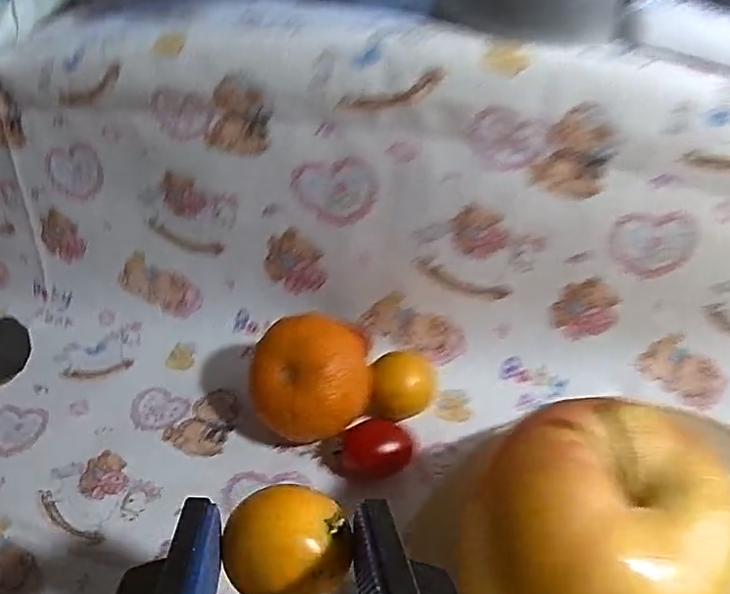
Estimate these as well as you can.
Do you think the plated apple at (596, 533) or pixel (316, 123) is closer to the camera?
the plated apple at (596, 533)
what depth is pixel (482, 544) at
roughly 14.6 cm
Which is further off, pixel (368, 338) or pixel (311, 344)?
pixel (368, 338)
